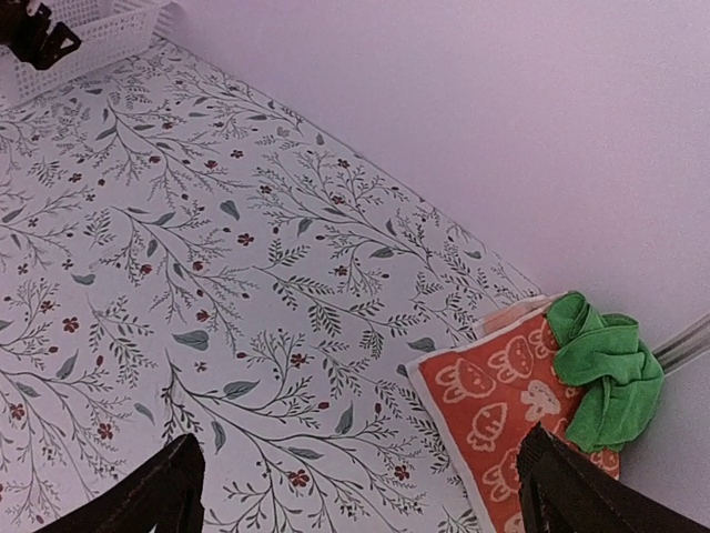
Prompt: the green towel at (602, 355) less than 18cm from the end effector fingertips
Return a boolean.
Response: false

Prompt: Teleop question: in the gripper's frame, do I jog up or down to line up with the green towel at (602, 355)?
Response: down

